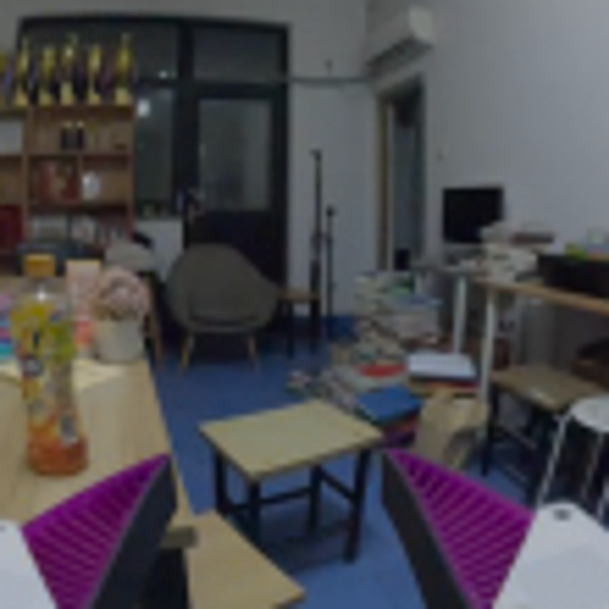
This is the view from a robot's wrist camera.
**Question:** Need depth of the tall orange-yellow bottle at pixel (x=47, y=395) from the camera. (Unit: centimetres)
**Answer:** 41.0 centimetres.

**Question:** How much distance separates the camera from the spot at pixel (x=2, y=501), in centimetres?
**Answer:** 35.6 centimetres or so.

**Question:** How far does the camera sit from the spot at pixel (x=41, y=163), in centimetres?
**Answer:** The spot at pixel (x=41, y=163) sits about 306.7 centimetres away.

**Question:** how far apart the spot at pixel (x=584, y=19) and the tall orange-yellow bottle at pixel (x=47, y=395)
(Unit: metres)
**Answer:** Roughly 2.561 metres in a straight line.

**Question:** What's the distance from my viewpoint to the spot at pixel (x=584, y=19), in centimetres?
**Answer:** 175.2 centimetres.

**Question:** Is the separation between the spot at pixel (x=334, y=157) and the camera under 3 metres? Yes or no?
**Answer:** No

